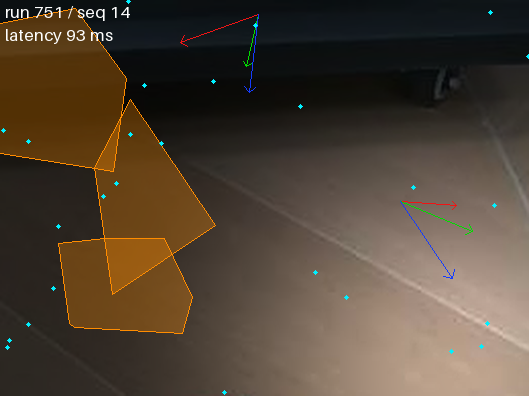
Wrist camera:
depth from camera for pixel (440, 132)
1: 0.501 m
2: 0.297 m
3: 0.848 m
1
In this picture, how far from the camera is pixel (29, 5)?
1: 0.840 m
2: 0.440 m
2
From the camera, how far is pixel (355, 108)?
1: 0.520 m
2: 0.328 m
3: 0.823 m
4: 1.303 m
1
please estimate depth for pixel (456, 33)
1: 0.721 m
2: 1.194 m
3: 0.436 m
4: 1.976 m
3
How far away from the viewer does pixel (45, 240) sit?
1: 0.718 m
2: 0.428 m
2
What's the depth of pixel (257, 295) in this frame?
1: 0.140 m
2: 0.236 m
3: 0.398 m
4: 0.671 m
3
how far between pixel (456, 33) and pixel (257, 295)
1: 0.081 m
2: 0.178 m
2
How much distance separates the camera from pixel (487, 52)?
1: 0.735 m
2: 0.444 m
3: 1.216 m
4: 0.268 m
2
